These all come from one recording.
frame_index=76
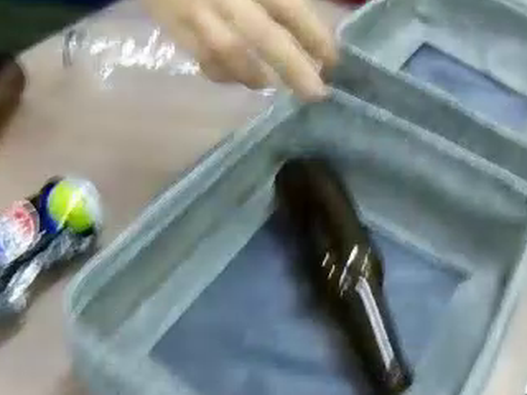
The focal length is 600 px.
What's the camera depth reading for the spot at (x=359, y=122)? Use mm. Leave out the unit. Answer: 475
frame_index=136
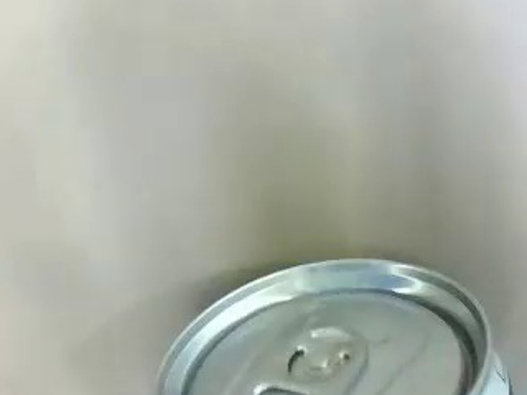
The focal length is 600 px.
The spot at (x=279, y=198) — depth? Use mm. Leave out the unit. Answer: 126
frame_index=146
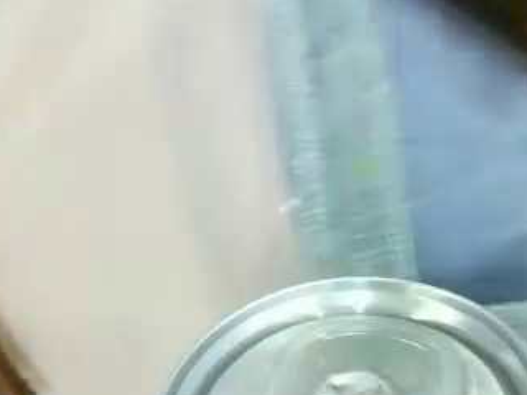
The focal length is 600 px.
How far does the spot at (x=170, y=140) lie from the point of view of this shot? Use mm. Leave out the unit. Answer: 286
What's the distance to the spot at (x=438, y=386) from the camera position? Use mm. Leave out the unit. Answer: 98
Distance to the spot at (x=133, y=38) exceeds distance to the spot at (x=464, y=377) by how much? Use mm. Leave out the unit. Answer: 176
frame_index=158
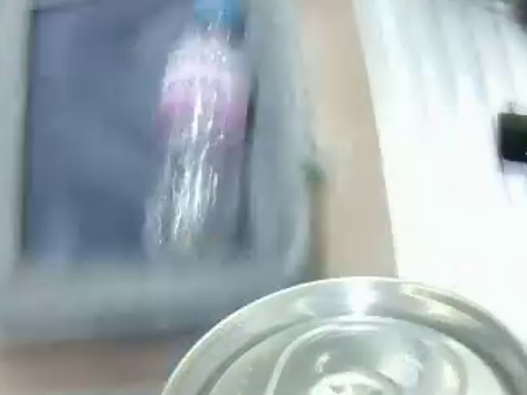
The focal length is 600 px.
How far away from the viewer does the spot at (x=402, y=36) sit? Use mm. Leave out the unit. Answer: 567
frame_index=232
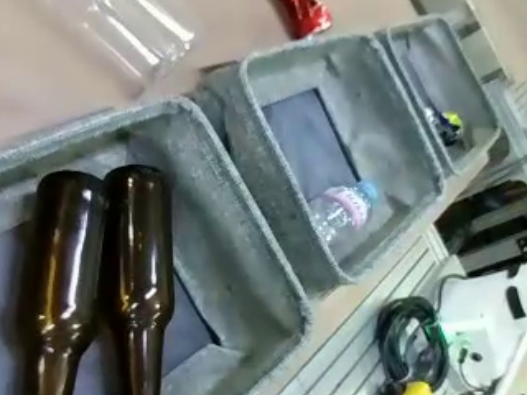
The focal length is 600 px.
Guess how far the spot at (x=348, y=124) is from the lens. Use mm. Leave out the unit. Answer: 738
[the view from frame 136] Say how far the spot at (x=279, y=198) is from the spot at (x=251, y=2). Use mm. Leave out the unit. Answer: 41
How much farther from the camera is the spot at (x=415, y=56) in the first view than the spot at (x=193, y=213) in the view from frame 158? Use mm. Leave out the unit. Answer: 321
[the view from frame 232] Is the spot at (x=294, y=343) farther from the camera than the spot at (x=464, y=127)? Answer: No.
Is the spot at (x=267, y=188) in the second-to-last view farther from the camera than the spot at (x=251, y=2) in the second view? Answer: Yes.
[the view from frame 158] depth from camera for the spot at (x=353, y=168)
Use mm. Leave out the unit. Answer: 379
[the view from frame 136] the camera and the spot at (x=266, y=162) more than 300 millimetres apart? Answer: No.
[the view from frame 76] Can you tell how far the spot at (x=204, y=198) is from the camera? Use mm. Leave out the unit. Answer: 427
